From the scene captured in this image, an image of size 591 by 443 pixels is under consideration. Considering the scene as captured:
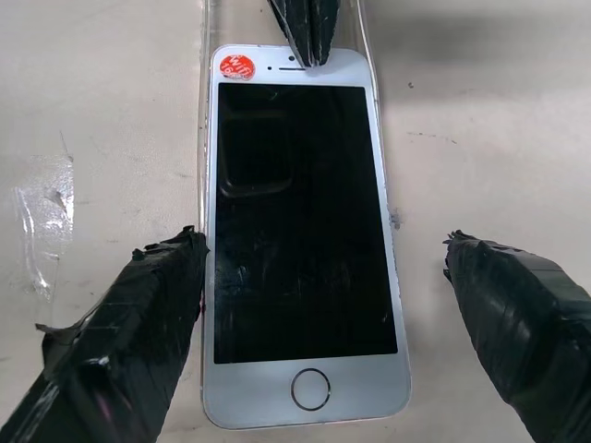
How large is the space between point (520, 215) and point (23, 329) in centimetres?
16.8

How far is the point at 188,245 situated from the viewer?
89 mm

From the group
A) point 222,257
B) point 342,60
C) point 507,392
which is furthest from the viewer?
point 342,60

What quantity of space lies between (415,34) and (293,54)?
5.5 centimetres

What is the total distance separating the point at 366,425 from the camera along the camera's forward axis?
0.104 m

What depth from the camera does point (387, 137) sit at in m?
0.132

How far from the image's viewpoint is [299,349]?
99 mm

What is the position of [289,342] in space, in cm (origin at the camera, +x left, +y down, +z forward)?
(0.1, 3.3, 10.0)

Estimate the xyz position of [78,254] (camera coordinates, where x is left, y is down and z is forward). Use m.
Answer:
(0.065, 0.010, 0.109)

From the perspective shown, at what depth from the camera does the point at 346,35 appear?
139mm

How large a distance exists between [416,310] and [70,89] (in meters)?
0.136

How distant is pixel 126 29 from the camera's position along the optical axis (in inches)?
5.06

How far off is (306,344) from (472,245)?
0.166ft

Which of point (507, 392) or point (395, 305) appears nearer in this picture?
point (507, 392)

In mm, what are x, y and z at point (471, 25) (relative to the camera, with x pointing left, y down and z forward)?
(-75, -82, 150)

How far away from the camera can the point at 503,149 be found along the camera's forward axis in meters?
0.138

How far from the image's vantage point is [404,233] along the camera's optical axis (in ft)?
0.403

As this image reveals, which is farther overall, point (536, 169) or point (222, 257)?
point (536, 169)

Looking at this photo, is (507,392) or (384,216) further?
(384,216)

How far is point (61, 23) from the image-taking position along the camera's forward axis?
127 mm

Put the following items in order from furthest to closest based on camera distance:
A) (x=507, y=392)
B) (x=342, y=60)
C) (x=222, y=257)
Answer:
1. (x=342, y=60)
2. (x=222, y=257)
3. (x=507, y=392)

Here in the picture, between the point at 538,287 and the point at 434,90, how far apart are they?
98mm

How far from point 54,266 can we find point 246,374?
0.066 metres
